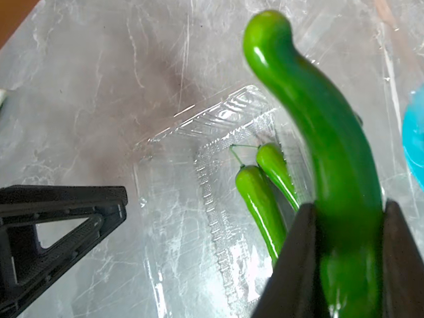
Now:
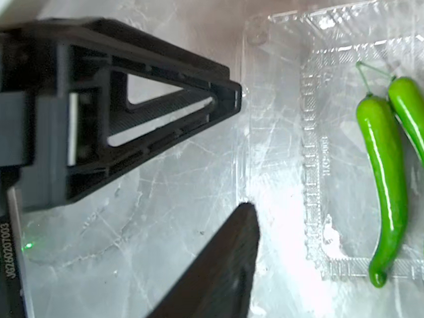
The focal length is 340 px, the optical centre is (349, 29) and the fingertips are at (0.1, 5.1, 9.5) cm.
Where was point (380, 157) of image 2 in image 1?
[259, 211]
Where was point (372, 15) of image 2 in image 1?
[236, 105]
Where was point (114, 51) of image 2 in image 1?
[4, 214]
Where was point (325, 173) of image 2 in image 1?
[229, 239]
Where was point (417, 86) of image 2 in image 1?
[278, 147]
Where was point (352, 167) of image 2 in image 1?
[248, 226]
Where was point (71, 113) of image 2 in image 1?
out of view
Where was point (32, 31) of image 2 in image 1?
out of view
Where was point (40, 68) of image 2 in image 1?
out of view
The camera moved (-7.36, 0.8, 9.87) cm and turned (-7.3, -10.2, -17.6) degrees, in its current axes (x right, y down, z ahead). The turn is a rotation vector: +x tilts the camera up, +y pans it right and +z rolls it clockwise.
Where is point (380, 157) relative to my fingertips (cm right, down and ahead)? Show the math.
In image 1: (259, 211)
Lens distortion: small
Corrected for the turn = (259, 211) rotated by (7.3, 10.2, 17.6) degrees = (284, 130)
Shift in x = 284 − 380 = -96 px
Pixels from centre = 284 − 349 = -65 px
Depth = (focal length × move right − pixels from centre × move ahead) ÷ shift = (340 × (-7.36) − (-65) × 9.87) ÷ (-96) = (-2502.4 − (-641.55)) ÷ (-96) = -1860.85 ÷ (-96) = 19.4 cm
Right of the camera ≈ 1.8 cm
Down from the camera ≈ 6.8 cm
Offset = (right, down, depth) − fingertips = (1.8, 6.8, 19.4) − (0.1, 5.1, 9.5) = (1.7, 1.7, 9.9) cm
Is that point where the fingertips would close? no
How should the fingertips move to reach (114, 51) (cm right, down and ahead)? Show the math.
In image 1: (4, 214)
Lens distortion: small, but non-square pixels can throw off triangulation
Depth ≈ 14.7 cm
Right of the camera = (x − centre x) × depth ÷ focal length = (114 − 349) × 14.7 ÷ 340 = -10.2 cm
Down from the camera = (y − centre y) × depth ÷ focal length = (51 − 29) × 14.7 ÷ 340 = 1.0 cm
Offset = (right, down, depth) − fingertips = (-10.2, 1.0, 14.7) − (0.1, 5.1, 9.5) = (-10.3, -4.1, 5.2) cm
Is that point where the fingertips would close? no
